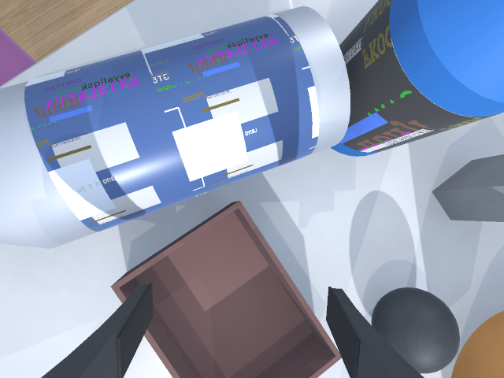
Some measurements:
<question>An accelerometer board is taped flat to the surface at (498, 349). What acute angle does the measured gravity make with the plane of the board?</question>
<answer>Approx. 6°.</answer>
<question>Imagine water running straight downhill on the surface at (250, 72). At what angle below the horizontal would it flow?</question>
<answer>Approx. 3°.</answer>
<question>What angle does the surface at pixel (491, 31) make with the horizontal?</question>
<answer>Approx. 57°.</answer>
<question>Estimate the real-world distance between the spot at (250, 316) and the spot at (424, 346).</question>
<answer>Approx. 87 millimeters.</answer>
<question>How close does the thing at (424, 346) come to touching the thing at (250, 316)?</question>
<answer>Approx. 26 millimeters.</answer>
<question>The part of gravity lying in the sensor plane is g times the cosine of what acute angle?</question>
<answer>Approx. 80°.</answer>
